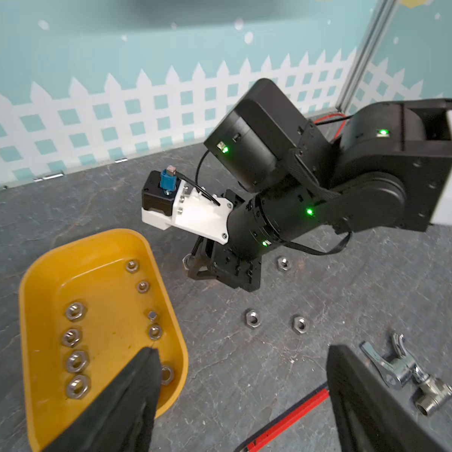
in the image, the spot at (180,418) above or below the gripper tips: below
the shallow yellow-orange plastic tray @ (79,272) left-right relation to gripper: left
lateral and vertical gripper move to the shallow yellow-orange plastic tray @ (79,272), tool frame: left by 26 centimetres; down by 17 centimetres
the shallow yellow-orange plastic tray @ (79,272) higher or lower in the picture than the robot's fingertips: higher
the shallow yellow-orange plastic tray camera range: 40 centimetres
